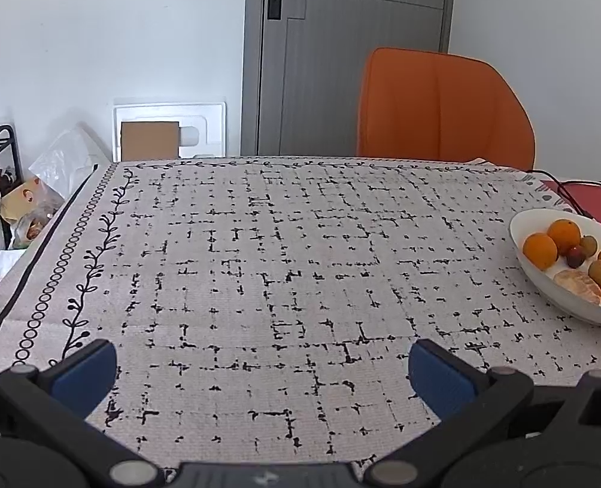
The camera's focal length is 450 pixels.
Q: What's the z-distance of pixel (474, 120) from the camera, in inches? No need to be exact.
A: 38 inches
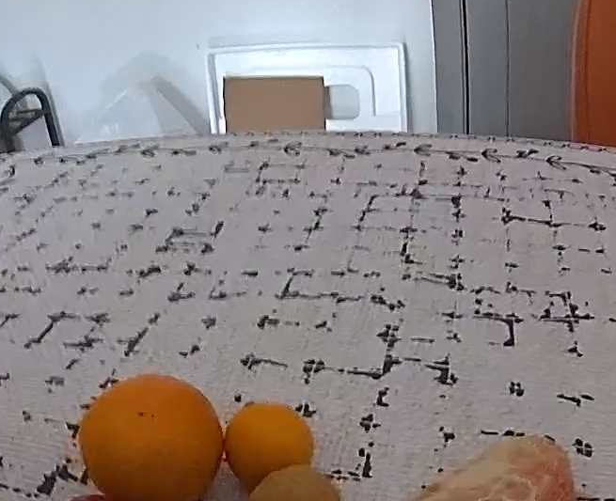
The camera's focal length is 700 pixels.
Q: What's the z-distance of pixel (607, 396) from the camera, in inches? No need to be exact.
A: 8 inches
